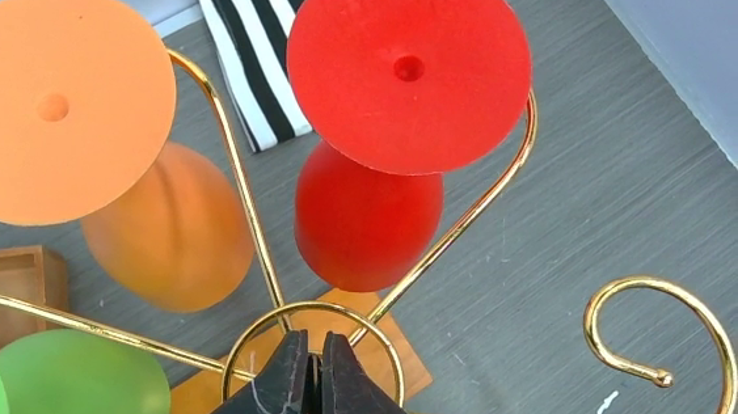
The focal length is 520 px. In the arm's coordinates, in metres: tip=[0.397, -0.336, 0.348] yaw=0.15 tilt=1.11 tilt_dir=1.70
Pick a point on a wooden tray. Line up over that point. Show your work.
Wooden tray: at (32, 274)
Spot straight below the gripper: (291, 381)
Error right in the image ~ -0.240 m
Error up in the image ~ 0.092 m
Image right, in the arm's axes = (cos(yaw), sin(yaw)) = (cos(0.15), sin(0.15)) = (0.989, 0.149)
Image up, in the arm's axes = (-sin(yaw), cos(yaw)) = (-0.149, 0.989)
Move = error right * image right + error up * image up = -0.240 * (0.989, 0.149) + 0.092 * (-0.149, 0.989) = (-0.251, 0.055) m
Goal = tip + move = (0.397, -0.336) + (-0.251, 0.055) = (0.146, -0.281) m
Length of the move = sqrt((-0.251)**2 + 0.055**2) = 0.257 m
Lined up before the move (within 0.02 m)? 0.257 >= 0.02, so no
